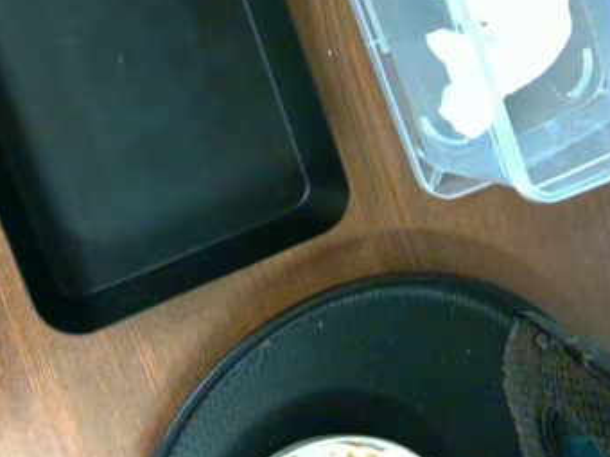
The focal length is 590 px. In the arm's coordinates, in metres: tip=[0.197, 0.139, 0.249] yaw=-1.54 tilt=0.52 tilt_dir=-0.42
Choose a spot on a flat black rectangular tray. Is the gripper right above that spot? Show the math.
Flat black rectangular tray: at (117, 70)
Spot straight below the gripper: (120, 200)
Gap right in the image ≈ -0.003 m
Gap up in the image ≈ 0.077 m
Image right, in the arm's axes = (cos(yaw), sin(yaw)) = (cos(-1.54), sin(-1.54)) = (0.031, -1.000)
Image up, in the arm's axes = (-sin(yaw), cos(yaw)) = (1.000, 0.031)
Move = gap right × image right + gap up × image up = -0.003 × (0.031, -1.000) + 0.077 × (1.000, 0.031) = (0.077, 0.005) m
Goal = tip + move = (0.197, 0.139) + (0.077, 0.005) = (0.274, 0.144) m
Distance to move = √(0.077² + 0.005²) = 0.077 m
Lined up (within 0.02 m)? 0.077 ≥ 0.02, so no
